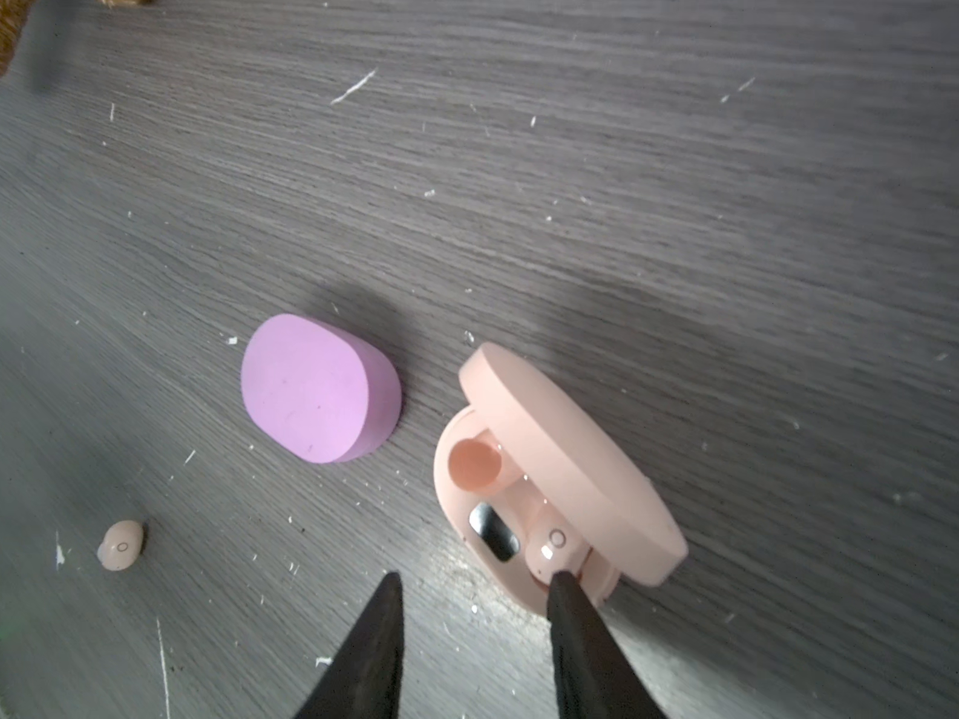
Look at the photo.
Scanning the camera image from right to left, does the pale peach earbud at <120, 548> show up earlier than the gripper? no
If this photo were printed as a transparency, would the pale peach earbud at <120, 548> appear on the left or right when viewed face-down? right
